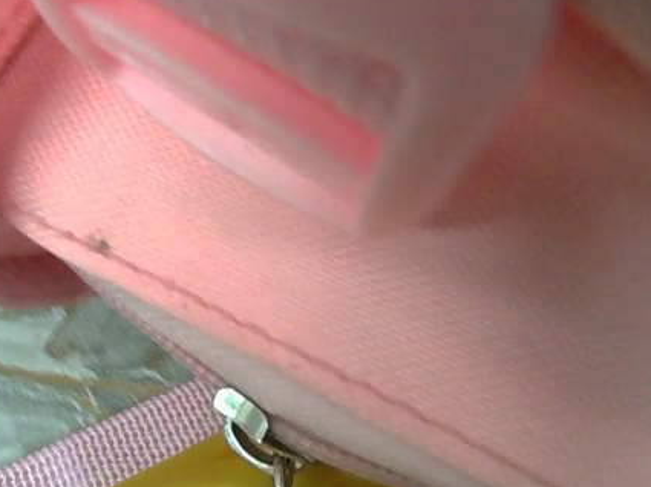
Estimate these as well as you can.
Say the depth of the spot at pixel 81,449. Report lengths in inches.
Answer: About 3.9 inches from the camera.
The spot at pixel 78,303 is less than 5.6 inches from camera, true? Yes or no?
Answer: yes
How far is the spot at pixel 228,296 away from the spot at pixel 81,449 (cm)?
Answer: Around 5.9 centimetres.
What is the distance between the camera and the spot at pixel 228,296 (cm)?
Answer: Somewhere near 6.0 centimetres.
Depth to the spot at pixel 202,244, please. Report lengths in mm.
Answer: Estimated at 61 millimetres.
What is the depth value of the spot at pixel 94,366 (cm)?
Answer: Close to 10.6 centimetres.
